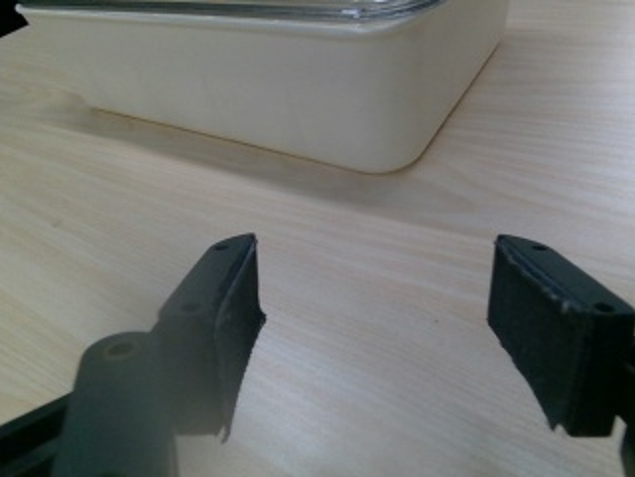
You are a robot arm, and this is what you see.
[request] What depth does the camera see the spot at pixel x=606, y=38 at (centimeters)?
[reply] 27.6 centimeters
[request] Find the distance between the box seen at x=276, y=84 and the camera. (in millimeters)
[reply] 205 millimeters
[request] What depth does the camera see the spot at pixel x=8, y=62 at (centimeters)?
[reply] 46.6 centimeters
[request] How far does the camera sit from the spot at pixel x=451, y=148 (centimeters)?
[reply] 22.6 centimeters
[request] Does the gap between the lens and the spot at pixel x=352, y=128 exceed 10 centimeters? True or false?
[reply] true
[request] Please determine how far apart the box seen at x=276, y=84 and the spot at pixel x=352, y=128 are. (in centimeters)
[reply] 4.2 centimeters
